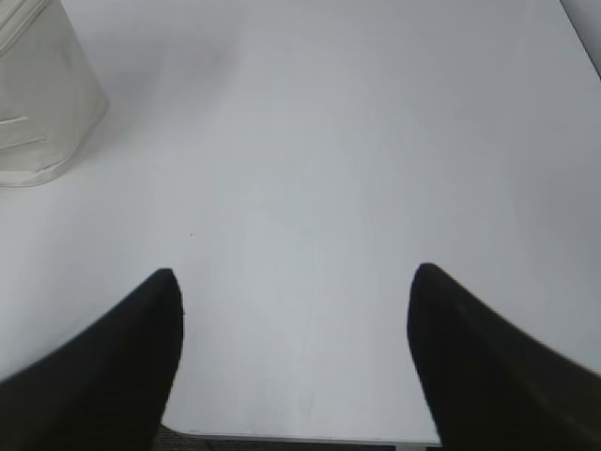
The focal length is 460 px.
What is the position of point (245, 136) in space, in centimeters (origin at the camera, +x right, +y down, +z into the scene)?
(-4.7, -5.9, 38.2)

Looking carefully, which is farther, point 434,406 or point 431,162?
point 431,162

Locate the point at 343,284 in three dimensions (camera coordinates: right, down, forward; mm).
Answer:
(26, 49, 297)

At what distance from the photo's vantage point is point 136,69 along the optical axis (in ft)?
1.45

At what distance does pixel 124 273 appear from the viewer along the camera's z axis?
0.31 meters

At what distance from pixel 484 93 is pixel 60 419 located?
1.313ft

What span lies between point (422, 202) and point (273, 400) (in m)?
0.17

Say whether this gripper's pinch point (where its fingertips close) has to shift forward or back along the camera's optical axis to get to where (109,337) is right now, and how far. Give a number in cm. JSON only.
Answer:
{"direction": "back", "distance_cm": 3.6}

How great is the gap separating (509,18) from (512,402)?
0.47 metres

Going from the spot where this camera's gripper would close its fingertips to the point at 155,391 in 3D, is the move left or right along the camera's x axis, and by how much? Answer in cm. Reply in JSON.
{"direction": "left", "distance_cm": 3.1}

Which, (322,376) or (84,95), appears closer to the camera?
(322,376)

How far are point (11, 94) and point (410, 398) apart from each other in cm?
30.2

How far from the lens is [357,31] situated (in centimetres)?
45.8

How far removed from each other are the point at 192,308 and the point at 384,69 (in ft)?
0.89

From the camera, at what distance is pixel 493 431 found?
7.7 centimetres

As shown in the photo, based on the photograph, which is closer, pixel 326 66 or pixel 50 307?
pixel 50 307

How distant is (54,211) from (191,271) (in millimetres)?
122

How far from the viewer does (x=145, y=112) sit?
0.41 m

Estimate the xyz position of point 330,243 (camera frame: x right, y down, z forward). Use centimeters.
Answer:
(1.9, 2.4, 31.5)

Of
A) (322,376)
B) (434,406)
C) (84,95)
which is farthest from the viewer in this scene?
(84,95)

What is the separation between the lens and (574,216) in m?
0.32

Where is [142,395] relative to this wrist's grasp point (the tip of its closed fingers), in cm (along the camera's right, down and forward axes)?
(-3.1, 1.2, -2.8)

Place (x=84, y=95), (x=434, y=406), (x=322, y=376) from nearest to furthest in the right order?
1. (x=434, y=406)
2. (x=322, y=376)
3. (x=84, y=95)

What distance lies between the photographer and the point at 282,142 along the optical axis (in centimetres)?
37.5

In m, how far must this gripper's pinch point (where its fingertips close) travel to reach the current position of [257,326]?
0.17

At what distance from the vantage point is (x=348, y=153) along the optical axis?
0.36 meters

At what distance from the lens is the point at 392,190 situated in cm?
33.9
